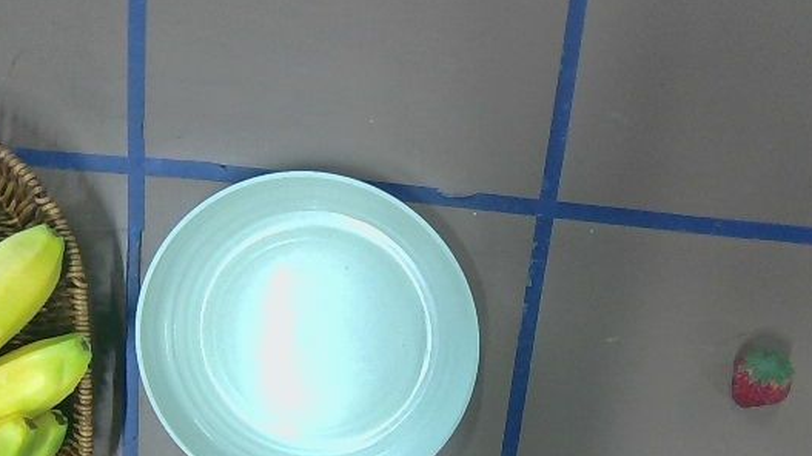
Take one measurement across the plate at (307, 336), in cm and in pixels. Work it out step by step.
Real span ≈ 19.6 cm
Edges: (136, 338), (478, 338)
Span in the image = 478 - 136 = 342 px
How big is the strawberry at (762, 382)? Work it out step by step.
Real span ≈ 3.1 cm
Edges: (762, 350), (762, 404)
Span in the image = 404 - 350 = 54 px
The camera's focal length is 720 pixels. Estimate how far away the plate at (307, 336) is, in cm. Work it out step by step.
Depth = focal length · real span / span in the image = 720 · 19.6 / 342 = 41.3 cm
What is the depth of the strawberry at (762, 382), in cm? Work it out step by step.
Depth = focal length · real span / span in the image = 720 · 3.1 / 54 = 41.3 cm
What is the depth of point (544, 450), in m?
0.45
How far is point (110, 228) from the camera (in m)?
0.42
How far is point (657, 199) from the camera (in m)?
0.41
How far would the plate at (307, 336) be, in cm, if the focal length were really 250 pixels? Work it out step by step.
Depth = focal length · real span / span in the image = 250 · 19.6 / 342 = 14.3 cm
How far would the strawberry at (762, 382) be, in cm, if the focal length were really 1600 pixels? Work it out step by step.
Depth = focal length · real span / span in the image = 1600 · 3.1 / 54 = 91.9 cm
